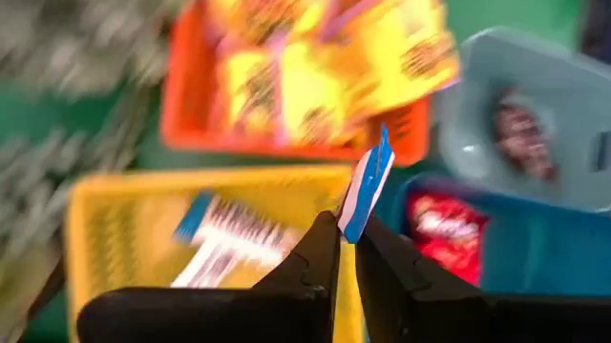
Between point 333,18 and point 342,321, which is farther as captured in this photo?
point 333,18

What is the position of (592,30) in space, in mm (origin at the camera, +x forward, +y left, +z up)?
(298, -276, 140)

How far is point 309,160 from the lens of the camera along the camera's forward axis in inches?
8.94

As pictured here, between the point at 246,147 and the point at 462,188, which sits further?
the point at 462,188

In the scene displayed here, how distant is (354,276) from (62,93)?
224 millimetres

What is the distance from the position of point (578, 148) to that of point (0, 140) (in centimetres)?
42.6

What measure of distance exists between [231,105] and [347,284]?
0.454 feet

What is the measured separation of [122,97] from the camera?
0.668 feet

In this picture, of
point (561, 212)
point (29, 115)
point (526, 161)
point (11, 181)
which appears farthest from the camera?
point (526, 161)

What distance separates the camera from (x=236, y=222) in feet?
0.68

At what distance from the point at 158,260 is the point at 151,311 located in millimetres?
201

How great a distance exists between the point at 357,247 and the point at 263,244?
0.13 meters

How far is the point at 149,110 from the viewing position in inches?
8.41

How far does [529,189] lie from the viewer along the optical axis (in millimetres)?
263

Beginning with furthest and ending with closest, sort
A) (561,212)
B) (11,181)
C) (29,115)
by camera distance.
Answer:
(561,212), (29,115), (11,181)

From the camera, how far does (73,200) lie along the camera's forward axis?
152mm

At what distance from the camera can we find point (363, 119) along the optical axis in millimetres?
231

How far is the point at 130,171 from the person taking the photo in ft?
0.69

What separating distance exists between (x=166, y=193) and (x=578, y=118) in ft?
1.09

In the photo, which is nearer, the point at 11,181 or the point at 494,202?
the point at 11,181

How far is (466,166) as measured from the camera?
261 millimetres

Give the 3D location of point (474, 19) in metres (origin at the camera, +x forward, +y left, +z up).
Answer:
(0.271, -0.147, 0.138)

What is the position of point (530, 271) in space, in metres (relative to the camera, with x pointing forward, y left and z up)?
(0.273, -0.198, -0.086)
